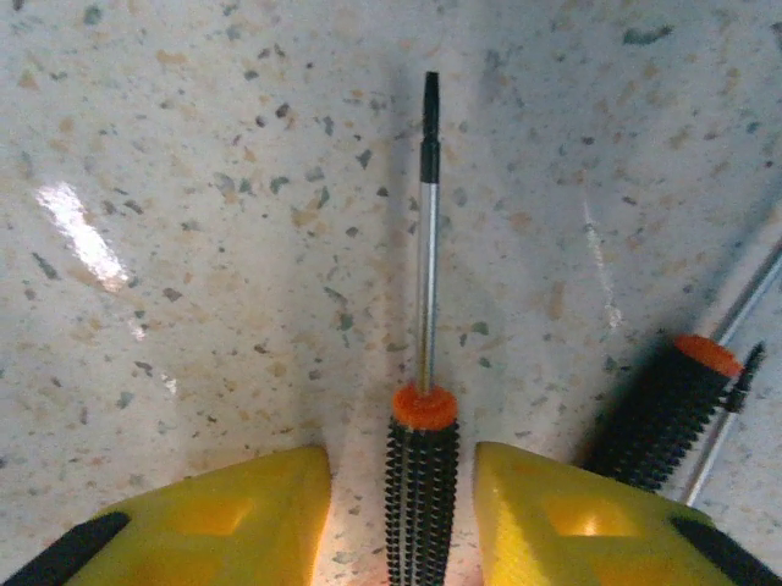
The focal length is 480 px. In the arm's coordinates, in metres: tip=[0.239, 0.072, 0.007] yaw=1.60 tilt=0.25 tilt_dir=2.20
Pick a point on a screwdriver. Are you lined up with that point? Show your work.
Screwdriver: pixel (422, 457)
Going straight down, the gripper lands at: (397, 466)
Error right in the picture ≈ 0.003 m
Error up in the picture ≈ 0.008 m
Picture right, in the arm's axes = (cos(yaw), sin(yaw)) = (cos(1.60), sin(1.60)) = (-0.029, 1.000)
Picture up, in the arm's axes = (-sin(yaw), cos(yaw)) = (-1.000, -0.029)
Move = error right · picture right + error up · picture up = 0.003 · (-0.029, 1.000) + 0.008 · (-1.000, -0.029) = (-0.008, 0.003) m
Goal = tip + move = (0.239, 0.072) + (-0.008, 0.003) = (0.231, 0.075) m
Distance to move = √((-0.008)² + 0.003²) = 0.009 m
Lined up (within 0.02 m)? 0.009 < 0.02, so yes
